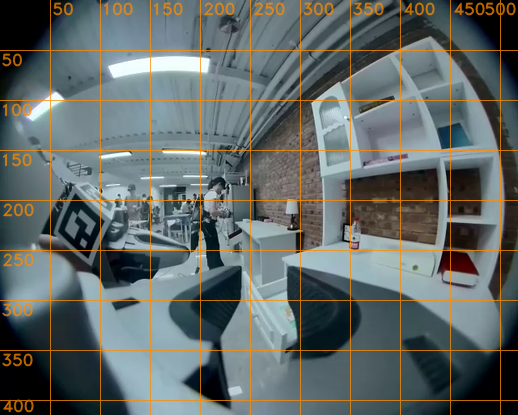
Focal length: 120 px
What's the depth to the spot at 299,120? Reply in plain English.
Around 139 cm.
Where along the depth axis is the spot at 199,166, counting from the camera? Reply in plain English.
Close to 412 cm.
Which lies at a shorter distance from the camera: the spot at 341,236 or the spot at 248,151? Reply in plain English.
The nearer one is the spot at 341,236.
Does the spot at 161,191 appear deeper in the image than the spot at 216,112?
Yes.
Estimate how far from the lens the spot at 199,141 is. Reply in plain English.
Approximately 270 cm.
